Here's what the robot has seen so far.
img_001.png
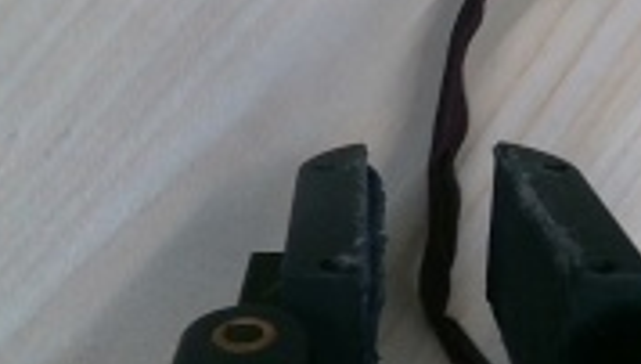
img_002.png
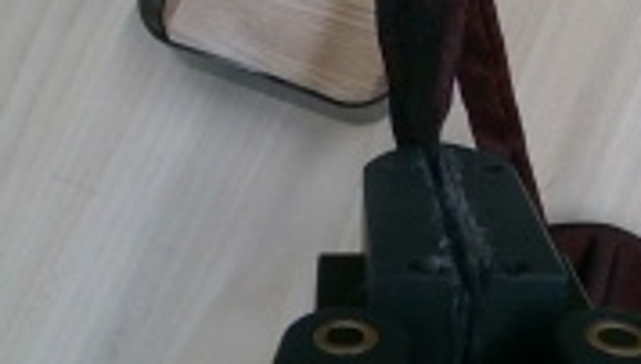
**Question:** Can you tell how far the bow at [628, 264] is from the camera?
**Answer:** 26.8 cm.

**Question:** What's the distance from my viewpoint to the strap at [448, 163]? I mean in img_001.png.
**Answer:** 12.2 cm.

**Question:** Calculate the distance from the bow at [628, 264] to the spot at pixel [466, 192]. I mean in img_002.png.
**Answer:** 18.8 cm.

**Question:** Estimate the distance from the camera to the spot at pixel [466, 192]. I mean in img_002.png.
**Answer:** 10.4 cm.

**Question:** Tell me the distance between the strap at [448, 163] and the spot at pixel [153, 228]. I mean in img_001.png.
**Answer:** 4.8 cm.

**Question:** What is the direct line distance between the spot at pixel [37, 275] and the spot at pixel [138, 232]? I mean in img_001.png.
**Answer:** 1.8 cm.

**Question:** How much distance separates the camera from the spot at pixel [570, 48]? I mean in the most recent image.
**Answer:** 28.4 cm.

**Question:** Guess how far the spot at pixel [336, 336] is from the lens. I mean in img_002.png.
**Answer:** 7.7 cm.

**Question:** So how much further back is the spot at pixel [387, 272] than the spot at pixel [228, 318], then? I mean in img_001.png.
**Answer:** 4.9 cm.

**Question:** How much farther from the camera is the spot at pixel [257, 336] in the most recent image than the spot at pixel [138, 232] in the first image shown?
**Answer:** 15.4 cm.

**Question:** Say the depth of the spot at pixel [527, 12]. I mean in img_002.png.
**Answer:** 28.8 cm.

